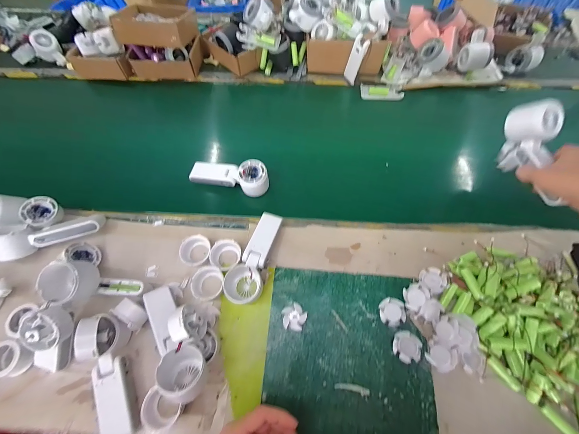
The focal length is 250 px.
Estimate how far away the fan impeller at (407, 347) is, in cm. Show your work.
Opposite edges: (407, 330), (407, 364)
True span ≈ 5.2 cm
Span in pixels = 364 - 330 = 34 px
Depth = focal length * true span / span in pixels = 250 * 5.2 / 34 = 38.2 cm
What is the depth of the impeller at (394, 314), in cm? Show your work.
Opposite edges: (392, 297), (392, 327)
True span ≈ 4.9 cm
Span in pixels = 327 - 297 = 30 px
Depth = focal length * true span / span in pixels = 250 * 4.9 / 30 = 40.8 cm
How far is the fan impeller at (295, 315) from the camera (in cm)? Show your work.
Opposite edges: (294, 302), (294, 331)
True span ≈ 4.8 cm
Span in pixels = 331 - 302 = 29 px
Depth = focal length * true span / span in pixels = 250 * 4.8 / 29 = 41.4 cm
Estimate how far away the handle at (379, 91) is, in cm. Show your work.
Opposite edges: (360, 92), (404, 94)
True span ≈ 11.1 cm
Span in pixels = sqrt((404 - 360)^2 + (94 - 92)^2) = 44 px
Depth = focal length * true span / span in pixels = 250 * 11.1 / 44 = 63.1 cm
